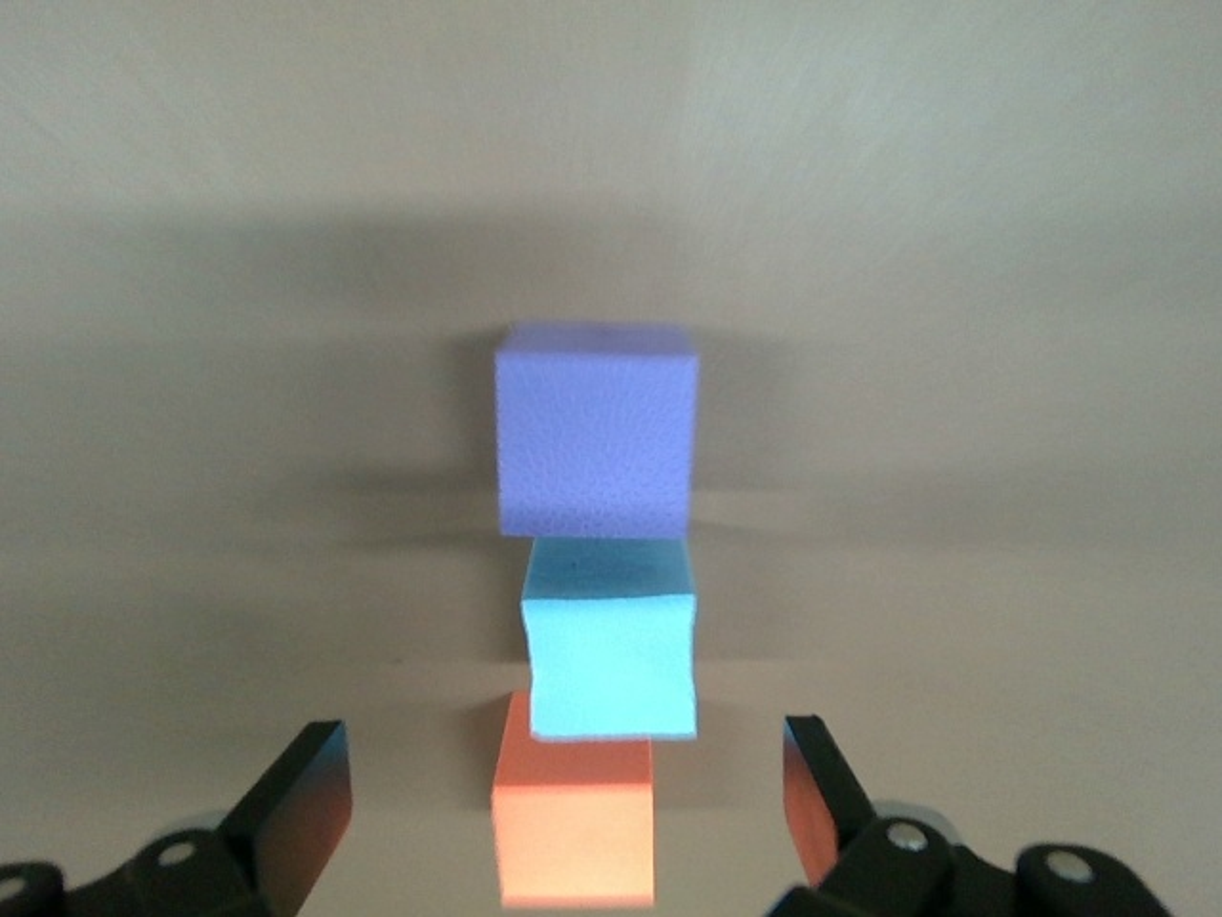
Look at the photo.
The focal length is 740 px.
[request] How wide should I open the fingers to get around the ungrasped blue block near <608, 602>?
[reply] ~4.6 cm
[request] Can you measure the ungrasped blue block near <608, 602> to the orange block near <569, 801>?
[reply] ~11.5 cm
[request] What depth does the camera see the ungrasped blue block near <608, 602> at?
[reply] ~20.3 cm
